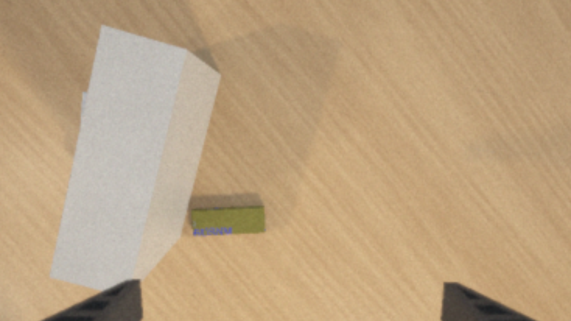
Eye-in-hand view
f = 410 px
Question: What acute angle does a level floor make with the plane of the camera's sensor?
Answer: 6°

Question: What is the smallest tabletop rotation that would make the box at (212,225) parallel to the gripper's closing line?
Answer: 3°

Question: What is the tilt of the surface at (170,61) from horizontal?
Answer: 0°

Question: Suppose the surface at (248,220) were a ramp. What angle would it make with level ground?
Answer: 0°

